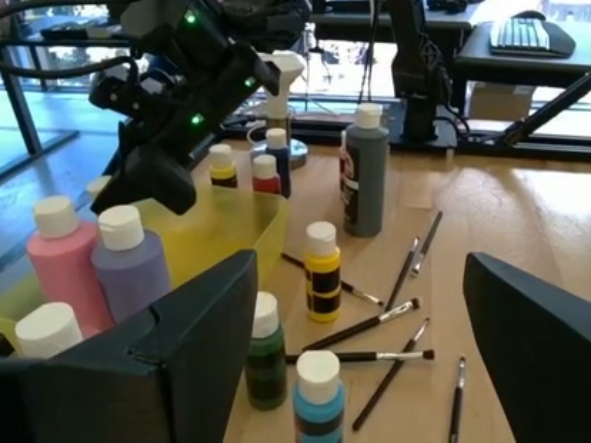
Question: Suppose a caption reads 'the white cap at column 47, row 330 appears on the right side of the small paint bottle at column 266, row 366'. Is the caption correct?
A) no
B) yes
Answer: A

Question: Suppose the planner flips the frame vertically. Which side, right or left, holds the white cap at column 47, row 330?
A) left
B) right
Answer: A

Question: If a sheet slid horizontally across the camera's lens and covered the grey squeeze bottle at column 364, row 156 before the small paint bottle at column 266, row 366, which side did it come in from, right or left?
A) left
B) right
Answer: B

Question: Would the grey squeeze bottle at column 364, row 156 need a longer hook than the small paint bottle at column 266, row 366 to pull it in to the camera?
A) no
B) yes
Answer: B

